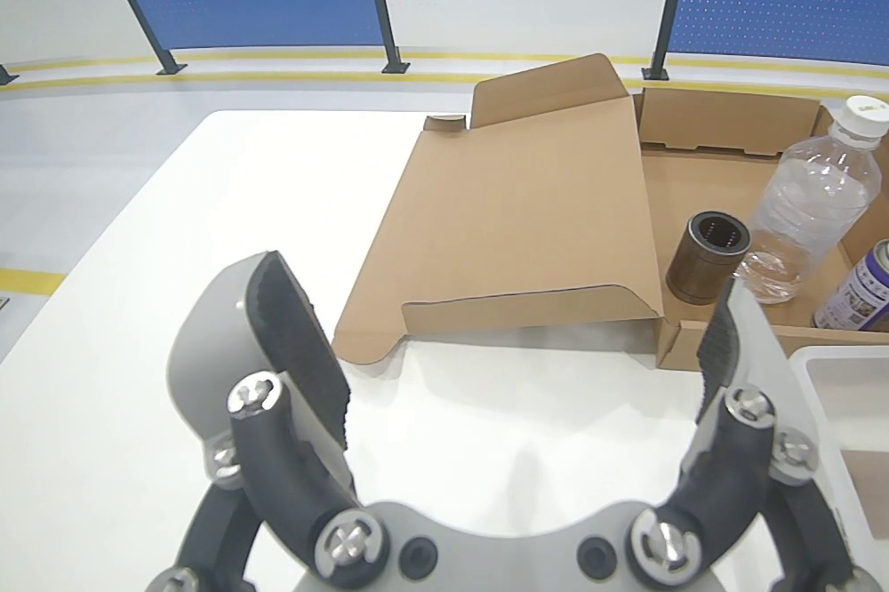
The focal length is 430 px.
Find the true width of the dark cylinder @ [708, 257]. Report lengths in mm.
It's about 47 mm across.
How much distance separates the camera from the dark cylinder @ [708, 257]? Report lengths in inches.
I'd estimate 13.2 in.
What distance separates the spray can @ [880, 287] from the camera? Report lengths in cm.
I'd estimate 29.1 cm.
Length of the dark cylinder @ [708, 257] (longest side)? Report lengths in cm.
8.4 cm, roughly.
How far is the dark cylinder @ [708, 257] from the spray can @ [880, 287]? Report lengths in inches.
Estimated: 4.6 in.
